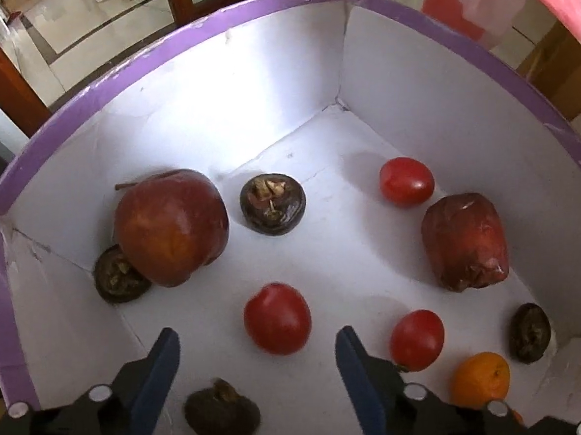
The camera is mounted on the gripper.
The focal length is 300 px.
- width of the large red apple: 6.0cm
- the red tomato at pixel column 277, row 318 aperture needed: 3.6cm
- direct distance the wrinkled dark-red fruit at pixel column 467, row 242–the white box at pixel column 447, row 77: 9.8cm
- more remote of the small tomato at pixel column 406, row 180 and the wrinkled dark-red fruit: the small tomato
